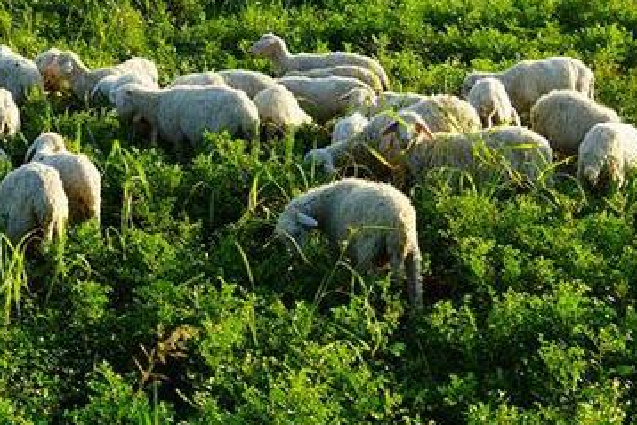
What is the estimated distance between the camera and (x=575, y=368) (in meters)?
5.82

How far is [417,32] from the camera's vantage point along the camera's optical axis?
12761mm

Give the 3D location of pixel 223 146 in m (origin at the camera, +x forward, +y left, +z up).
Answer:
(8.36, 0.67, 0.46)

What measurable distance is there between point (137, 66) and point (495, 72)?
11.1 feet

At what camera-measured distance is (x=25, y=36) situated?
1261 centimetres

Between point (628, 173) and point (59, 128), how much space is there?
427 cm

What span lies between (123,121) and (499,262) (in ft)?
11.6

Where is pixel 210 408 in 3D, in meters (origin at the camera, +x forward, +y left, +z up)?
(5.45, 0.50, -0.90)

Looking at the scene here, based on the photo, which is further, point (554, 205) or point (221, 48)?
point (221, 48)

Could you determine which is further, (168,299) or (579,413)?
(168,299)

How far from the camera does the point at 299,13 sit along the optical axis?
13956mm

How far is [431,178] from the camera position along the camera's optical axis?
814 cm

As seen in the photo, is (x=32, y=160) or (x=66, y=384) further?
(x=32, y=160)

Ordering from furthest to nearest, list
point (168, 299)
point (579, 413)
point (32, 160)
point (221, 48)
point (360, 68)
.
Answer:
point (221, 48), point (360, 68), point (32, 160), point (168, 299), point (579, 413)

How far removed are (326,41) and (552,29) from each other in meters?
2.43

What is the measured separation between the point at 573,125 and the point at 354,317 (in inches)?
137

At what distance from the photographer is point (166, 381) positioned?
604cm

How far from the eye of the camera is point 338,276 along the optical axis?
23.0ft

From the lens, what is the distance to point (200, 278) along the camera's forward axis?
268 inches

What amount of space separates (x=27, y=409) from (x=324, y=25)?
27.2 ft

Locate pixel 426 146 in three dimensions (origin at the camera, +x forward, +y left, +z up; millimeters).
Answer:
(8389, -761, 465)

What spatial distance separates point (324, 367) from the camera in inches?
232

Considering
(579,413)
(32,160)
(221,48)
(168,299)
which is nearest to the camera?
(579,413)
